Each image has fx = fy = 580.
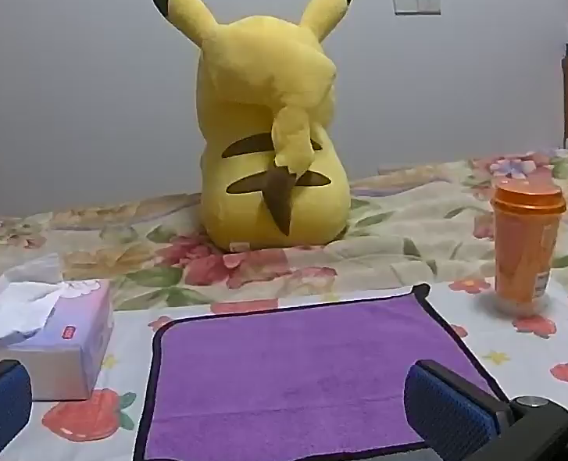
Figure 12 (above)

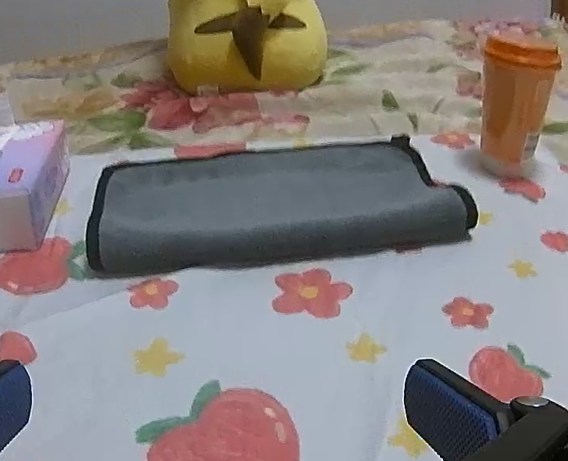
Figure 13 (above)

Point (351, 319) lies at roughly 0.38 m from the camera.
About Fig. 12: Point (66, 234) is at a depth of 1.01 m.
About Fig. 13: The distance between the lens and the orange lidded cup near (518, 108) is 0.53 m.
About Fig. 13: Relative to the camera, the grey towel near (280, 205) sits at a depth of 0.47 m.
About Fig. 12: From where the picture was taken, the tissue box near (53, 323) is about 0.49 m away.
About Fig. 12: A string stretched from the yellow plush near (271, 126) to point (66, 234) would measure 0.43 m.
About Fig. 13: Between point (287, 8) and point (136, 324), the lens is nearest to point (136, 324).
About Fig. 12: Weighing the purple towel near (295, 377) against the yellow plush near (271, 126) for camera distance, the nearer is the purple towel.
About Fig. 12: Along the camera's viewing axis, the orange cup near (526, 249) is 0.57 m out.
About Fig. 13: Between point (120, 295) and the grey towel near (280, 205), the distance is 0.15 m.
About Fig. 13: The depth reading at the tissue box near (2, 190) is 0.41 m.
